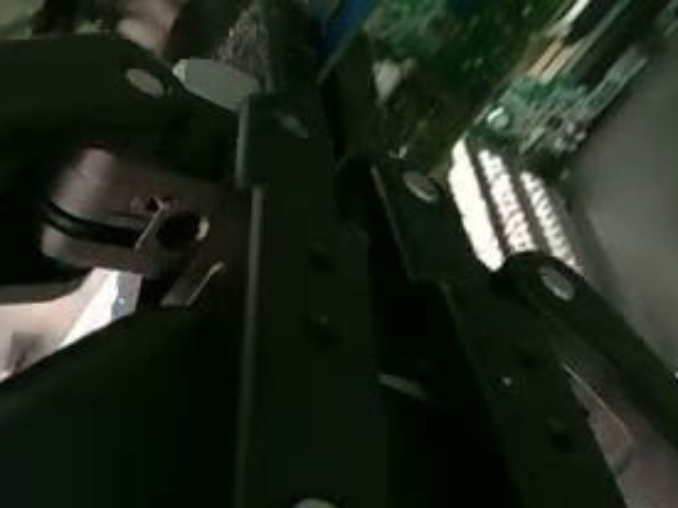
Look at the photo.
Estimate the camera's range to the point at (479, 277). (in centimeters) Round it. Depth: 12 centimeters.
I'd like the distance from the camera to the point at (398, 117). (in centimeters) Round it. About 37 centimeters from the camera.
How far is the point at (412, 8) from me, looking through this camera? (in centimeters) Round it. About 38 centimeters from the camera.
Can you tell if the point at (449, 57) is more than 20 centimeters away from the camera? yes
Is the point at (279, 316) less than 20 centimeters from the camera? yes
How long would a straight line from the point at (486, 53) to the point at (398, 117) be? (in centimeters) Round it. ~5 centimeters
